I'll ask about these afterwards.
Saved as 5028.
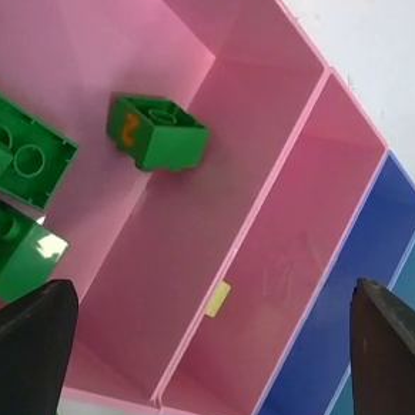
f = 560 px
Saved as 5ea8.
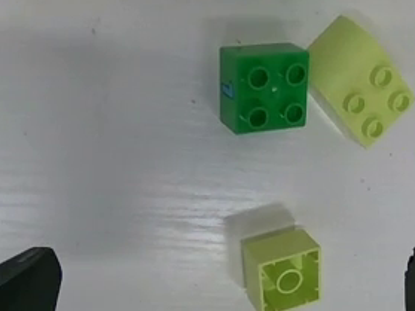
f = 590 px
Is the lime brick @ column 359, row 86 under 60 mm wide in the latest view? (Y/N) Y.
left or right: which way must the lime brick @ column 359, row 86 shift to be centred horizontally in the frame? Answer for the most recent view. Left.
